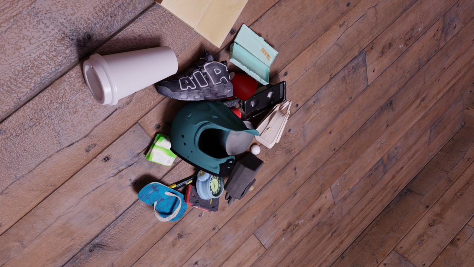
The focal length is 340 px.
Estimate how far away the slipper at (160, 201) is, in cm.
122.4
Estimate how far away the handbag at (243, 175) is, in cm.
135.2
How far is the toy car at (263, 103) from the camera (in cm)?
126.1
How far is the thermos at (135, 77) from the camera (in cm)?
89.3
